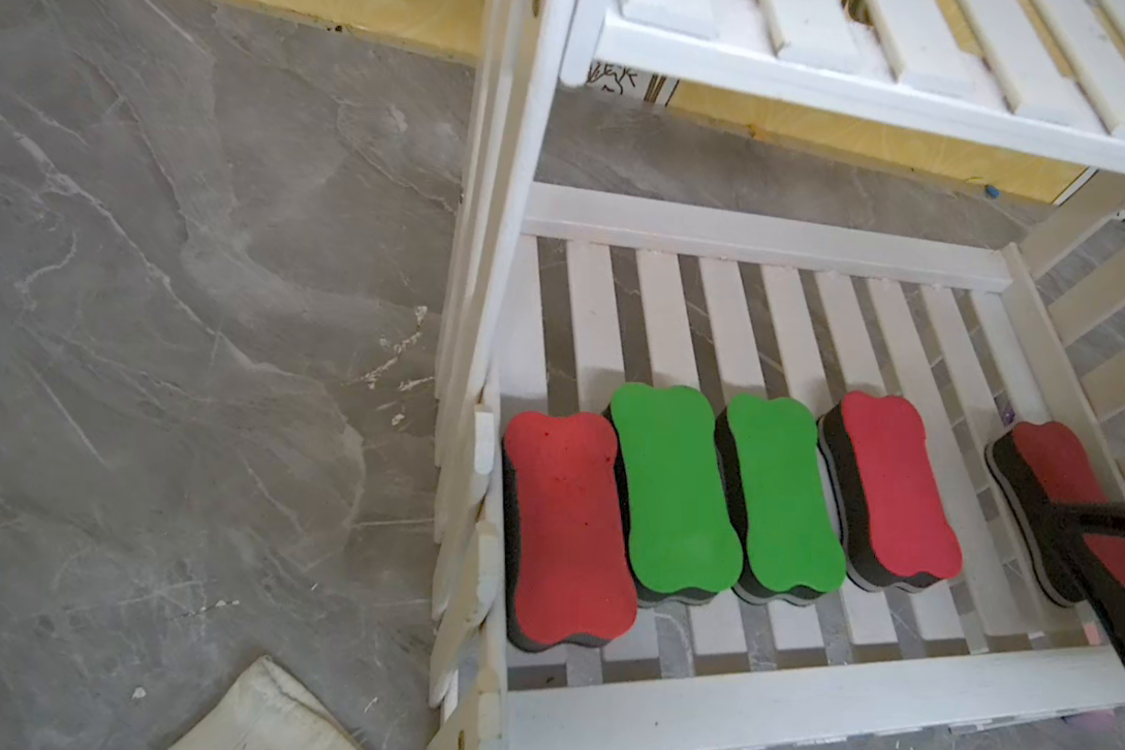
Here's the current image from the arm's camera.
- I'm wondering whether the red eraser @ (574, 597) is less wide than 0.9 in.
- No
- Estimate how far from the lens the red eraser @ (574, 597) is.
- Approx. 8.0 in
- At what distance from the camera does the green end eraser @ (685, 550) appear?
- Approx. 8.7 in
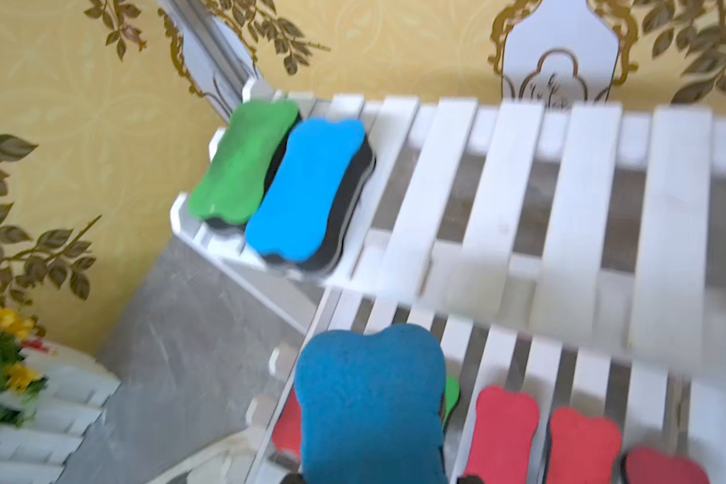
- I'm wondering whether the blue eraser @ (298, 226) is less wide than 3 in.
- Yes
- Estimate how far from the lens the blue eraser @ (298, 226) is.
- Approx. 6.7 in
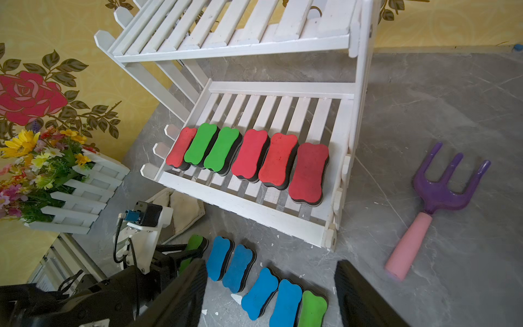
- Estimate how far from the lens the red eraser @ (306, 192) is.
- Approx. 8.4 in
